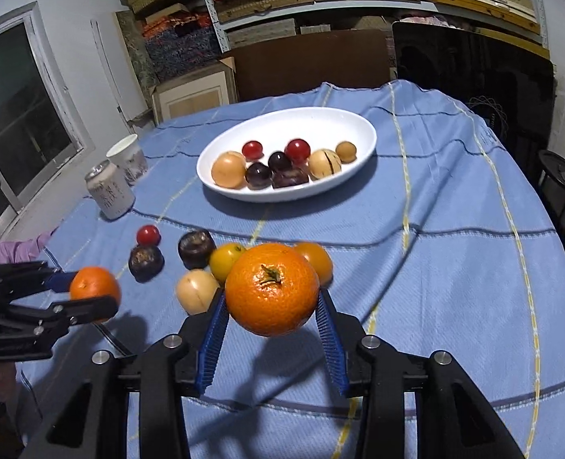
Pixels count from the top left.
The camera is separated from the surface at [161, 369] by 57 millimetres.
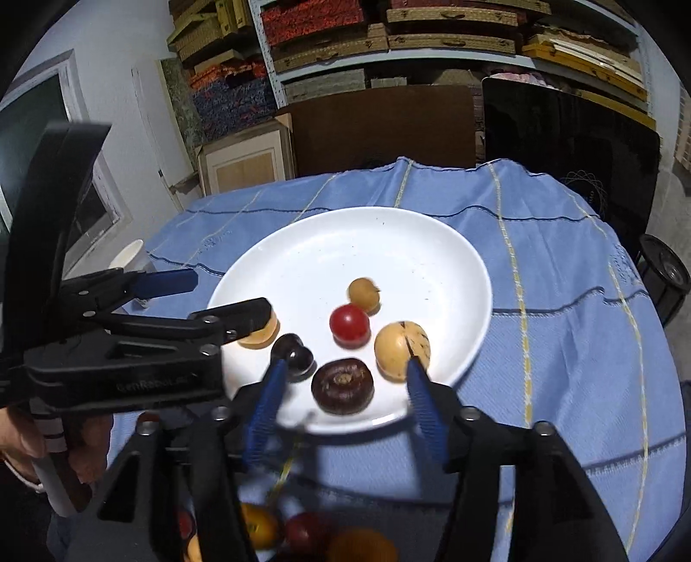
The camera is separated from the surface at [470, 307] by 195 millimetres.
